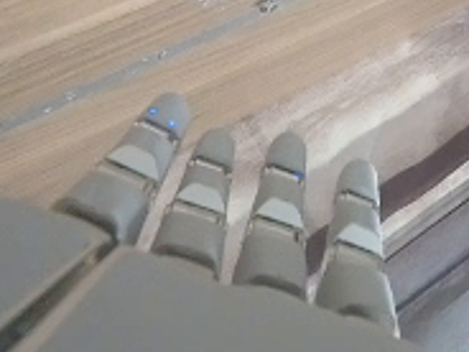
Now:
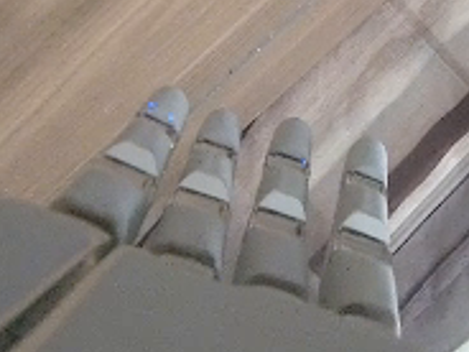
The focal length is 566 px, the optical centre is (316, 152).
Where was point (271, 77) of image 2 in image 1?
[77, 161]
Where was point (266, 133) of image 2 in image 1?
hidden
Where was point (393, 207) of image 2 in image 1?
out of view
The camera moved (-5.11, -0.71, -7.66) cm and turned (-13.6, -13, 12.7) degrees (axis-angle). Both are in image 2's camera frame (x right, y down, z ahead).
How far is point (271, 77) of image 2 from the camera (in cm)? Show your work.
Match in image 1: (77, 161)
Lens distortion: small, but non-square pixels can throw off triangulation
Depth by eye ≈ 58.9 cm
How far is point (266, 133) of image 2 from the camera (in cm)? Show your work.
Match in image 1: hidden, so can't triangulate
Depth by eye ≈ 71.7 cm
